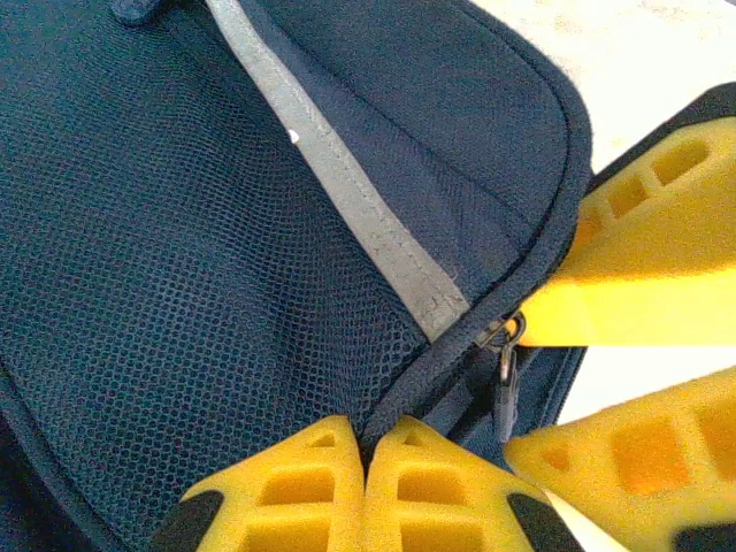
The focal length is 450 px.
- what's the real distance the spot at x=144, y=169 to the spot at x=165, y=445
Use millimetres.
- 79 mm
- what's the real distance the spot at x=435, y=444 to the spot at x=637, y=380
Use millimetres.
- 232 mm
- what's the real distance the spot at x=296, y=487 to the spot at x=162, y=501
Use millimetres.
- 50 mm
- Where along the depth axis is the spot at x=296, y=487, counting from the camera (millimetres)?
- 73 mm
- Which is closer to where the photo was taken from, the spot at x=612, y=215 or the spot at x=435, y=444?
- the spot at x=435, y=444
- In terms of distance from the camera, does the spot at x=144, y=169 exceed the spot at x=162, y=501? (Y/N)
- Y
- From this vantage point, how far off is the spot at x=637, y=380 (millimetres)?
- 257 mm
- Given 50 mm, is the spot at x=165, y=445 nearer the camera than that? (Y/N)
- N
